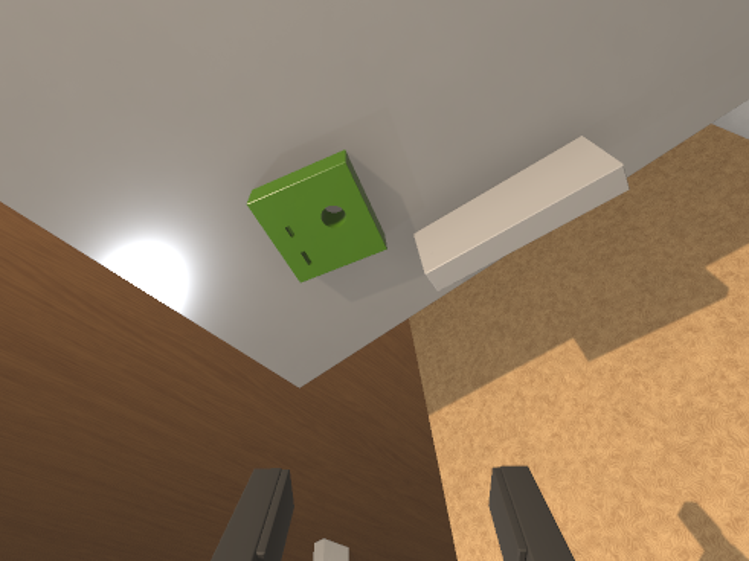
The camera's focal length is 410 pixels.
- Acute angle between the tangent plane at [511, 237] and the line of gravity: 89 deg
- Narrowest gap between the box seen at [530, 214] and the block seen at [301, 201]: 0.028 m
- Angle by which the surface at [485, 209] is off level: 90 deg
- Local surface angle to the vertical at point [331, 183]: 90 deg
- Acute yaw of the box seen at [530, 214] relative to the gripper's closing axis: 31 deg
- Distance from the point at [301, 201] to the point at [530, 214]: 0.185 m
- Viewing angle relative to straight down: 37 deg
